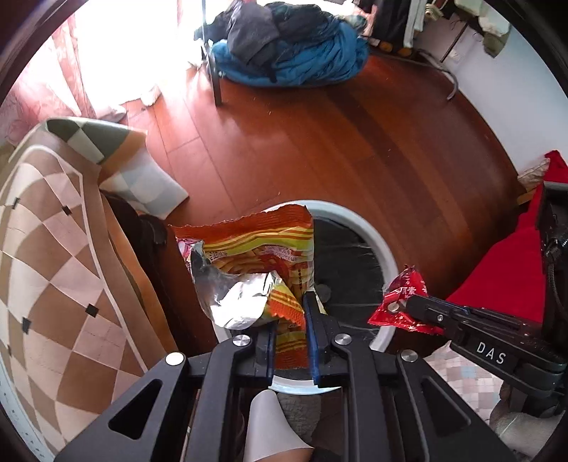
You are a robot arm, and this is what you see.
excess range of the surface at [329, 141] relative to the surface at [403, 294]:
45.5 cm.
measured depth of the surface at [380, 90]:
73.8 cm.
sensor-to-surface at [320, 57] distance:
51.6 cm.
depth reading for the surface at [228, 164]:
57.2 cm.
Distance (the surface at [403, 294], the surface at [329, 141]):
57.9 cm.
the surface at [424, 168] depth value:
65.1 cm.
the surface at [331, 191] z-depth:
58.1 cm.
